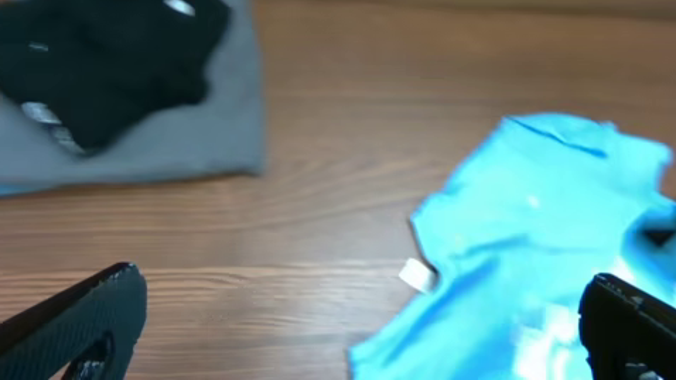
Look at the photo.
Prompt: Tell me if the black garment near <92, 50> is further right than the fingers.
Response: No

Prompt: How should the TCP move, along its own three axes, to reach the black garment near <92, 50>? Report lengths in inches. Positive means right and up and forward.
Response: (-10.3, -2.1, 13.9)

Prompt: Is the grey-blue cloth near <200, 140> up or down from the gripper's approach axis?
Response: down

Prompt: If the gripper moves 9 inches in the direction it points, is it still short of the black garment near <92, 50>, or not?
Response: Yes

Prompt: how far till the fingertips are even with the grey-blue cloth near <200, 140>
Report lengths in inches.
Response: 14.0

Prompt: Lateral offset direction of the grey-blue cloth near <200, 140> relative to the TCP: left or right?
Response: left

